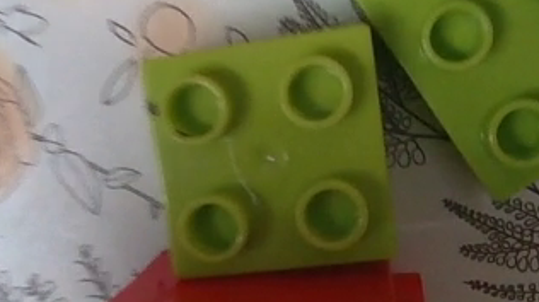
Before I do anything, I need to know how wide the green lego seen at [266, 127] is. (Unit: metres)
0.030 m.
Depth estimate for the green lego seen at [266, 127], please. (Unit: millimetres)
89 mm.
